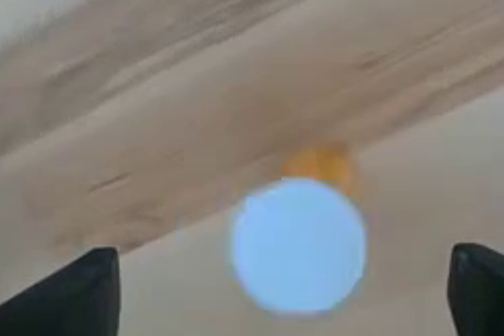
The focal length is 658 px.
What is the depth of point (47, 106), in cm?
19.6
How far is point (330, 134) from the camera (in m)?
0.181
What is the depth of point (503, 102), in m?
0.171
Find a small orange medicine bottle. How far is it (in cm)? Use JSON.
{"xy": [298, 247], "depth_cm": 12.8}
